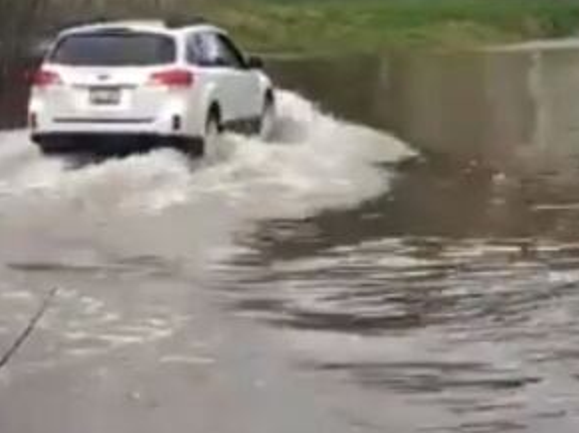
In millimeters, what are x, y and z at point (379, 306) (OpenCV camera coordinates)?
(538, 544, 13007)

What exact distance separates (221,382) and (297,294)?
9.45 feet

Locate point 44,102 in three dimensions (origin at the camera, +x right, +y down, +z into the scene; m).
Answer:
(-2.45, -1.15, 21.87)

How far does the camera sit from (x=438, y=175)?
71.3 ft

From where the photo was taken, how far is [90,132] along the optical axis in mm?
21816

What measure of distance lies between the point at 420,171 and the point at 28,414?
41.8 ft

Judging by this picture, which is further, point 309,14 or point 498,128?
point 309,14

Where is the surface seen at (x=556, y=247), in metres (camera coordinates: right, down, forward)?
(1.97, 0.23, 15.90)

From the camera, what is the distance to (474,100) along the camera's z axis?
3586cm

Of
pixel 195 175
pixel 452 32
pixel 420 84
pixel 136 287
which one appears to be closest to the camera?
pixel 136 287

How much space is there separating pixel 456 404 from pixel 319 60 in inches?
1700

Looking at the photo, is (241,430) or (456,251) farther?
(456,251)

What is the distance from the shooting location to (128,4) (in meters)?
47.7

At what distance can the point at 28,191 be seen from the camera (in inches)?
773

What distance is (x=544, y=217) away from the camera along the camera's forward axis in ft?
58.5

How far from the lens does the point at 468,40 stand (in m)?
63.6

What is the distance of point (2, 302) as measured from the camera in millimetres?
13088

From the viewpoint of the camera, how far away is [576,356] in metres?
11.3

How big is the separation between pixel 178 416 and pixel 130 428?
354 millimetres

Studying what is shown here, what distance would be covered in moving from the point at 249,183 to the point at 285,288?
22.6 ft

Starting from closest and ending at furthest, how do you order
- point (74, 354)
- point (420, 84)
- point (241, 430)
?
1. point (241, 430)
2. point (74, 354)
3. point (420, 84)

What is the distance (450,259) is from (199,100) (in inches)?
291

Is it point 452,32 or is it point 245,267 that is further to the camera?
point 452,32
